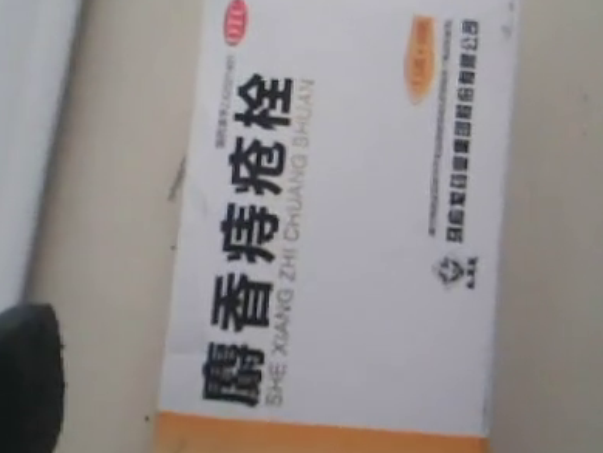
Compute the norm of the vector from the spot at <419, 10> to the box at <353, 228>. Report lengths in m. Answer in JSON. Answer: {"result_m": 0.037}
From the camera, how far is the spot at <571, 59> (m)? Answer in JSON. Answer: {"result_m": 0.164}
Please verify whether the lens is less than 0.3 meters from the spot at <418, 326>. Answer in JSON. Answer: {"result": true}
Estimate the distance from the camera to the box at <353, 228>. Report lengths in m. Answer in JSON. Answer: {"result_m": 0.119}
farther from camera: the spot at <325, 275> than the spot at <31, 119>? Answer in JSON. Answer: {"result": false}
